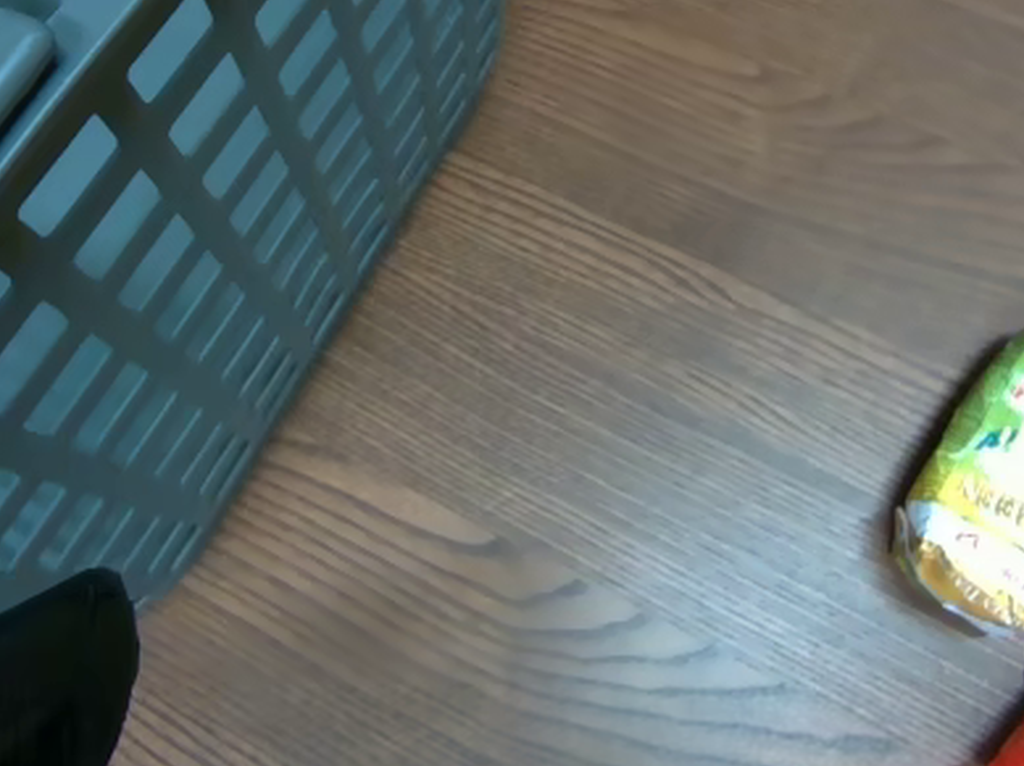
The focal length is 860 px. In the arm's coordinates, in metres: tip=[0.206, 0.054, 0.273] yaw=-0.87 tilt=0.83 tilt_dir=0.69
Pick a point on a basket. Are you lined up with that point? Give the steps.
Basket: at (46, 285)
Spot straight below the gripper: (546, 645)
Error right in the image ≈ -0.114 m
Error up in the image ≈ 0.071 m
Image right, in the arm's axes = (cos(yaw), sin(yaw)) = (cos(-0.87), sin(-0.87)) = (0.645, -0.764)
Image up, in the arm's axes = (-sin(yaw), cos(yaw)) = (0.764, 0.645)
Move = error right × image right + error up × image up = -0.114 × (0.645, -0.764) + 0.071 × (0.764, 0.645) = (-0.019, 0.133) m
New position = tip + move = (0.206, 0.054) + (-0.019, 0.133) = (0.187, 0.187) m
Length of the move = √((-0.019)² + 0.133²) = 0.134 m
Lined up (within 0.02 m)? 0.134 ≥ 0.02, so no
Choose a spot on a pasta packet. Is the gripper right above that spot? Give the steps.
Pasta packet: at (1012, 509)
Spot straight below the gripper: (546, 645)
Error right in the image ≈ 0.187 m
Error up in the image ≈ 0.053 m
Image right, in the arm's axes = (cos(yaw), sin(yaw)) = (cos(-0.87), sin(-0.87)) = (0.645, -0.764)
Image up, in the arm's axes = (-sin(yaw), cos(yaw)) = (0.764, 0.645)
Move = error right × image right + error up × image up = 0.187 × (0.645, -0.764) + 0.053 × (0.764, 0.645) = (0.161, -0.109) m
New position = tip + move = (0.206, 0.054) + (0.161, -0.109) = (0.367, -0.055) m
Length of the move = √(0.161² + (-0.109)²) = 0.194 m
Lined up (within 0.02 m)? 0.194 ≥ 0.02, so no
